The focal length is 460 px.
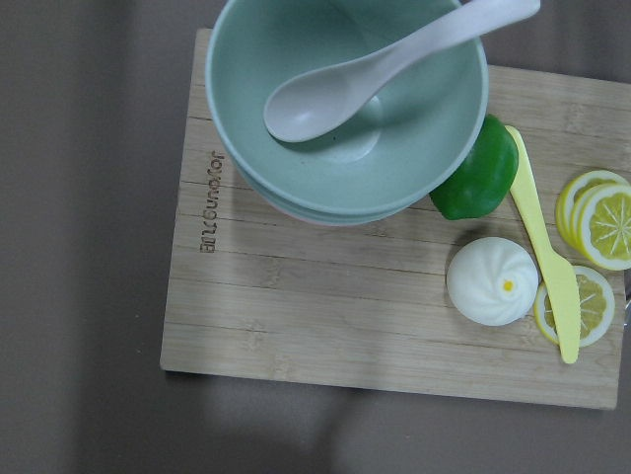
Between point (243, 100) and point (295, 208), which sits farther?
point (243, 100)

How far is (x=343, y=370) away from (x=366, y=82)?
19.6 cm

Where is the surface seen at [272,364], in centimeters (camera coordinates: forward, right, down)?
(32.2, -3.1, 9.1)

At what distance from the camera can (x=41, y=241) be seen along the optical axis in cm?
32.8

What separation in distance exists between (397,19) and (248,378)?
0.257 meters

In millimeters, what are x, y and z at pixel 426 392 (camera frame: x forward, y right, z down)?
(328, 79, 113)

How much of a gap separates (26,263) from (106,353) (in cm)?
8.7

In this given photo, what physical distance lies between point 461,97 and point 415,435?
245mm

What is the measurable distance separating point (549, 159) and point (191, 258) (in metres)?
0.267

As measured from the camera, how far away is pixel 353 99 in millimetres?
247

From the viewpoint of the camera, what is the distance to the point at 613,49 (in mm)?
346

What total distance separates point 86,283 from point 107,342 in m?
0.045

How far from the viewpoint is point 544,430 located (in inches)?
13.56

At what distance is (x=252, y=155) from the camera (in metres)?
0.236

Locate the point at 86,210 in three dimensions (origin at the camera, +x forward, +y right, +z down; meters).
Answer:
(0.330, -0.167, -0.018)

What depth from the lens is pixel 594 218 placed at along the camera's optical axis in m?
0.315

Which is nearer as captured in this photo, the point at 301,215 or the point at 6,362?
the point at 301,215

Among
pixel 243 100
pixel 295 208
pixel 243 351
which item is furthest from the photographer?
pixel 243 351

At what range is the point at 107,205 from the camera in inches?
13.00

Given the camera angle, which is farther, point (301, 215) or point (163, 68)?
point (163, 68)

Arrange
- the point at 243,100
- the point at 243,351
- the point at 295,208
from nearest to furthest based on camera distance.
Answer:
1. the point at 295,208
2. the point at 243,100
3. the point at 243,351

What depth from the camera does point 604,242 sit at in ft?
1.038

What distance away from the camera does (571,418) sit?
1.133 ft
